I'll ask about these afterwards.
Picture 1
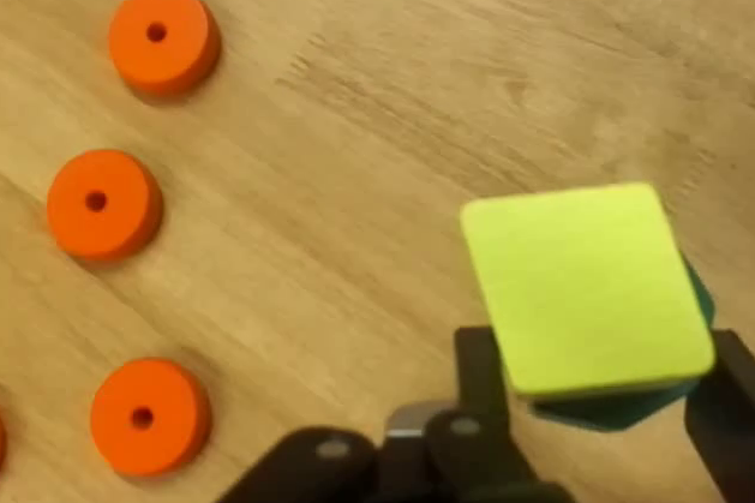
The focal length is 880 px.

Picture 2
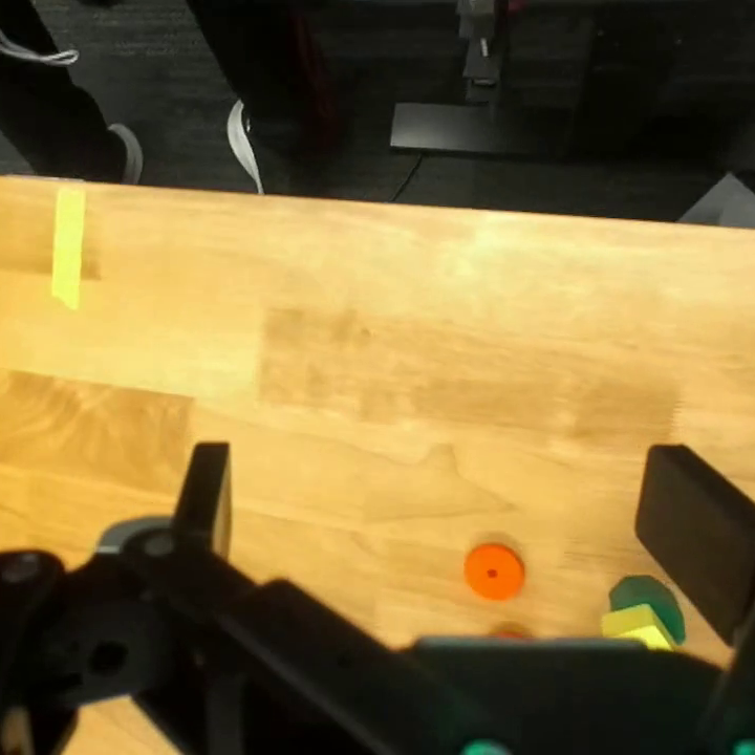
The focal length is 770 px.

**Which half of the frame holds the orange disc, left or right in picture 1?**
left

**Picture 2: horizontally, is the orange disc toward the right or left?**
right

